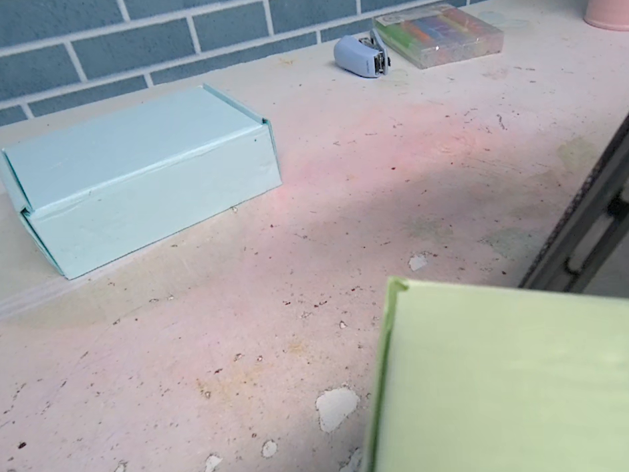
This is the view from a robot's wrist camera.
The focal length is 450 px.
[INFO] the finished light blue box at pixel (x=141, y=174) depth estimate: 298 mm
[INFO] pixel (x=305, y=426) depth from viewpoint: 184 mm
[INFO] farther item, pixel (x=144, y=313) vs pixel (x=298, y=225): pixel (x=298, y=225)
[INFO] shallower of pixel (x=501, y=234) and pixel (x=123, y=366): pixel (x=123, y=366)
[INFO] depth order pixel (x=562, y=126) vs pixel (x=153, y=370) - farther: pixel (x=562, y=126)
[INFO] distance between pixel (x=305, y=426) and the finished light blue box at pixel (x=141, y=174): 183 mm
